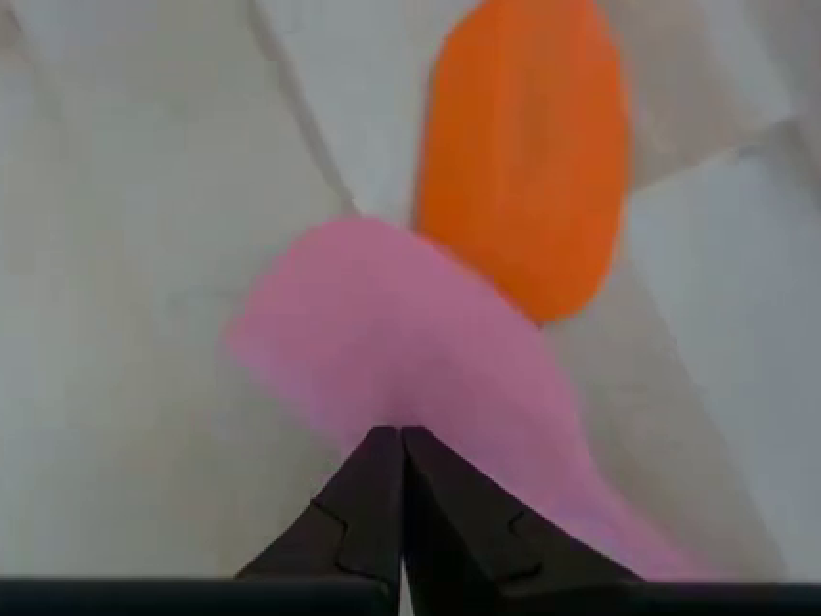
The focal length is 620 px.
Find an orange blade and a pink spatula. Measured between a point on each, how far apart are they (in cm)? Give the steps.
Orange blade: at (525, 152), depth: about 10.7 cm
Pink spatula: at (381, 337), depth: about 10.7 cm
Offset in the image plane: about 4.1 cm
Depth offset = 10.7 - 10.7 = 0.0 cm
Distance = sqrt(offset in the image plane^2 + depth offset^2) = sqrt(4.1^2 + 0.0^2) = 4.1 cm
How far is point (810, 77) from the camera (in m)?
0.12
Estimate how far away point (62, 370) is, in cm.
10.9
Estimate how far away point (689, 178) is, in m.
0.11
